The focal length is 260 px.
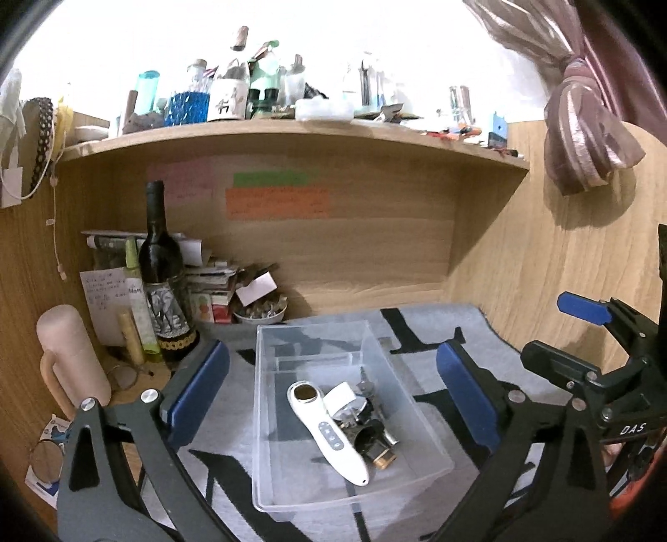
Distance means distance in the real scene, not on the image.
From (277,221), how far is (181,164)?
23.1 centimetres

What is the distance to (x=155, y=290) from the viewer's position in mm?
284

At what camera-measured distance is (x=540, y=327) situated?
1.103ft

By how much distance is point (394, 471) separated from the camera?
0.21 meters

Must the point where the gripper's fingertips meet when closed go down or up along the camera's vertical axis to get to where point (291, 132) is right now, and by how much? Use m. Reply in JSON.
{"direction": "up", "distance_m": 0.190}

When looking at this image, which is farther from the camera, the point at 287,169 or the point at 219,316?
the point at 287,169

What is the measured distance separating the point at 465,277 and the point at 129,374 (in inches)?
28.28

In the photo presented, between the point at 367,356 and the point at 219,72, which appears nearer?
the point at 219,72

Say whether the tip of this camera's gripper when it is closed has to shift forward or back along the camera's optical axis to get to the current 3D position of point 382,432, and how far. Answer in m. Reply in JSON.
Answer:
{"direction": "forward", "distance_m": 0.114}

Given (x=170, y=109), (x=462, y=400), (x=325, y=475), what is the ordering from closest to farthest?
1. (x=462, y=400)
2. (x=325, y=475)
3. (x=170, y=109)

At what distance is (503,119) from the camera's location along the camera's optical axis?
0.35 meters

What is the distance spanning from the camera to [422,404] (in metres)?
0.30

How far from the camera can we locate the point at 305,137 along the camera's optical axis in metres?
0.28

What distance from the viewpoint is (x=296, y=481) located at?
0.633 feet

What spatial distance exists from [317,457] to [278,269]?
1.225 feet

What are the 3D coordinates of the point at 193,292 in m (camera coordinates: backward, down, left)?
(-0.379, 0.037, 0.233)

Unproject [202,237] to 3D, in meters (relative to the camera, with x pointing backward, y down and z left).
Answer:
(-0.462, -0.066, 0.263)

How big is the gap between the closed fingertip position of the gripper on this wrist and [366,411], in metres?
0.19

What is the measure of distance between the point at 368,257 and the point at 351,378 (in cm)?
28.3

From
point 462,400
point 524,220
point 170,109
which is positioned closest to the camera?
point 462,400

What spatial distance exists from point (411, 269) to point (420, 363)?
26.2 cm

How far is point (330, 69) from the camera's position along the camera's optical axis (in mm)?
414

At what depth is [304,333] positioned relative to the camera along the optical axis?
358mm

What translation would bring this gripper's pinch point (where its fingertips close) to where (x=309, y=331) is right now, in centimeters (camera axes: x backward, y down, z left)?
(-22.8, 5.2, 3.5)

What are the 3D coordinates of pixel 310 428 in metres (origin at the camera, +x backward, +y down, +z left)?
(-0.247, 0.177, 0.026)

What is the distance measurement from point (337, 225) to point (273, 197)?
142 millimetres

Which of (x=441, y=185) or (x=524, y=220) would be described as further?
(x=441, y=185)
